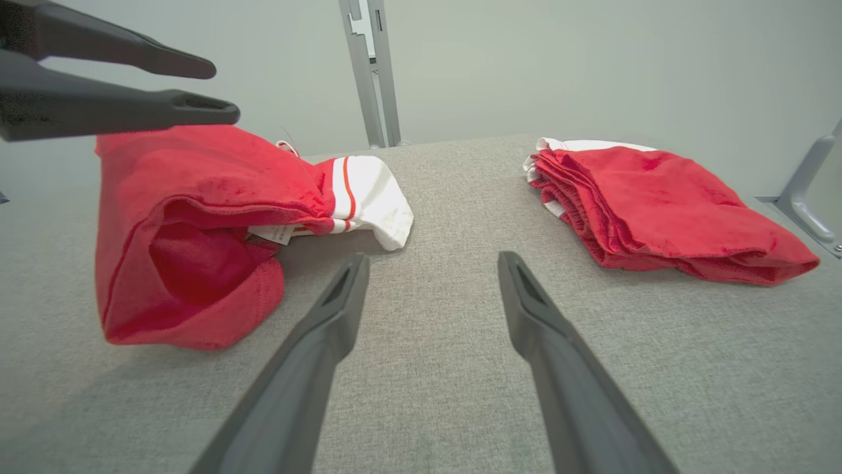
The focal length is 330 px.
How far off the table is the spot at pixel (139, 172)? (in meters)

Approx. 0.112 m.

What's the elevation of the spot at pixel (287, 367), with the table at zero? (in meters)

Approx. 0.128 m.

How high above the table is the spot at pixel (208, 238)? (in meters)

Approx. 0.065 m.

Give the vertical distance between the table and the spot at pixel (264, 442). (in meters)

Approx. 0.131 m.

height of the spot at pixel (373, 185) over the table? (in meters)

Approx. 0.043 m.

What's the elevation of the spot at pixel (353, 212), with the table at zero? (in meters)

Approx. 0.042 m.

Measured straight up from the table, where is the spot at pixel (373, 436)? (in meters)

Approx. 0.000 m.

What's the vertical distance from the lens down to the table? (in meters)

Approx. 0.192 m.

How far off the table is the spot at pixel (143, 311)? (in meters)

Approx. 0.054 m.

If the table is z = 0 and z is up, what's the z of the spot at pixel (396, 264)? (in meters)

Approx. 0.000 m.

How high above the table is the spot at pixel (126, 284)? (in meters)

Approx. 0.074 m.

